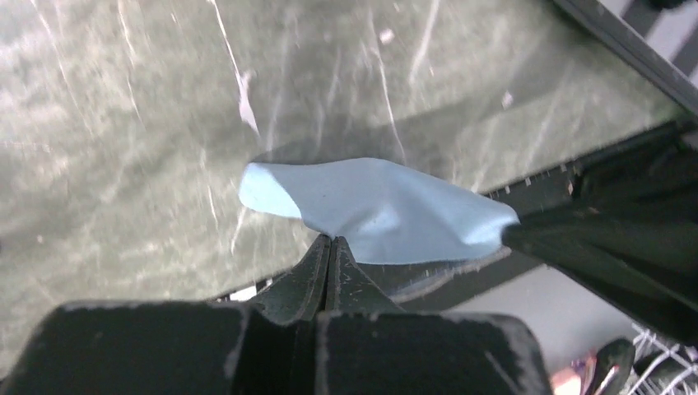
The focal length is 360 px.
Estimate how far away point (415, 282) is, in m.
0.305
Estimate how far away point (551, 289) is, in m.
0.396
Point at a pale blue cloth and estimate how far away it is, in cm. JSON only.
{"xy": [411, 220], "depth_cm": 17.3}
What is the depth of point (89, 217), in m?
0.188
